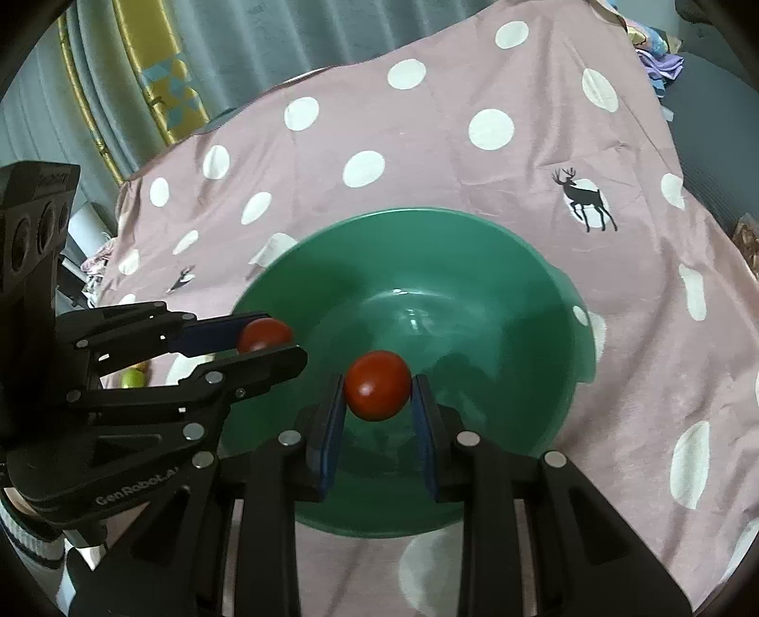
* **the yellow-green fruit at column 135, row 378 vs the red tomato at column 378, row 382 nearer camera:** The red tomato
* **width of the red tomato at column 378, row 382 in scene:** 3 centimetres
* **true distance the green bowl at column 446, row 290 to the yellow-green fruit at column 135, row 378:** 38 centimetres
